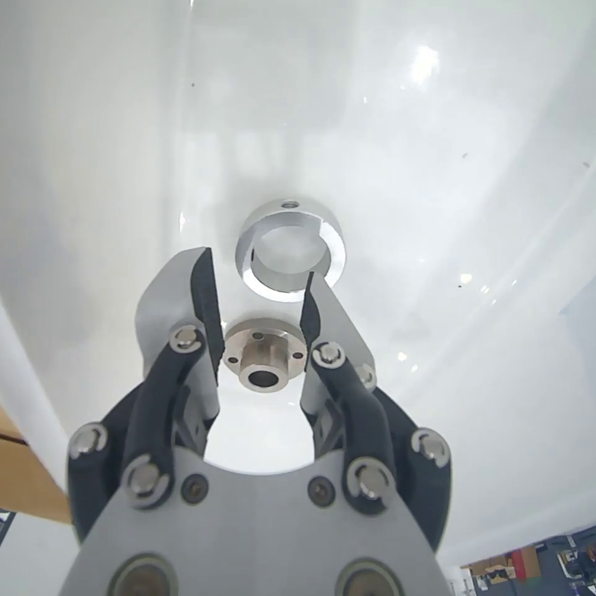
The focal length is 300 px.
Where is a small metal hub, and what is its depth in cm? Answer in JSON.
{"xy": [263, 358], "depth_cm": 17.1}
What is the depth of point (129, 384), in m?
0.238
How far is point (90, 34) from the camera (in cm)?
10.2
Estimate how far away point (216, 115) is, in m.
0.117
